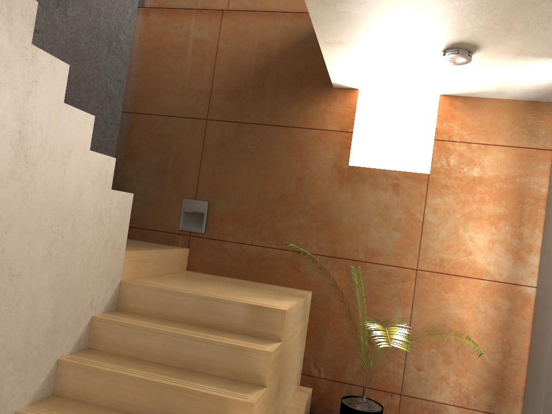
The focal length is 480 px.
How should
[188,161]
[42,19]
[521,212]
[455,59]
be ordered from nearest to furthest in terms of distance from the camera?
[455,59] < [42,19] < [521,212] < [188,161]

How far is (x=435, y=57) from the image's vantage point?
289cm

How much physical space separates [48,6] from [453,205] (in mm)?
3110

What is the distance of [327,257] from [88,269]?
177 cm

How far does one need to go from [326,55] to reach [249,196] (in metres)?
1.29

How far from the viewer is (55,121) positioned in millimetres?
2204

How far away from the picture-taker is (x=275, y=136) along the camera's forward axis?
3824 millimetres

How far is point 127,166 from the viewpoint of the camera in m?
4.09

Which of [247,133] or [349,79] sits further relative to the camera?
[247,133]

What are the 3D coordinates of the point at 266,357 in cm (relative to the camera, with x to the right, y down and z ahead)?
(-5, 77, 246)

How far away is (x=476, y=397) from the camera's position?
337 cm

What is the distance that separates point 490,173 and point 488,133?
296 mm

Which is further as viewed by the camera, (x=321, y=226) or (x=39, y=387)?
(x=321, y=226)

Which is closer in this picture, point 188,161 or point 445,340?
point 445,340

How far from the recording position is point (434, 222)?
3.51 m

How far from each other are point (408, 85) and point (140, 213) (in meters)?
2.37

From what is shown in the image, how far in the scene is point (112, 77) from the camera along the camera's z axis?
395 centimetres

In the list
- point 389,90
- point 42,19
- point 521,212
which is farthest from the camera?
point 389,90

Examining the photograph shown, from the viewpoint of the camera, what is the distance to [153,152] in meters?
4.05

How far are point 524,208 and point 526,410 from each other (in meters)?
1.36

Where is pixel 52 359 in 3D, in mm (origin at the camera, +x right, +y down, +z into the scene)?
(-1122, 767, 2400)

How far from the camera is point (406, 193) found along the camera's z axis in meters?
3.57

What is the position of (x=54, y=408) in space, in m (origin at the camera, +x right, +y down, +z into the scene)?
(-1.06, 0.96, 2.28)
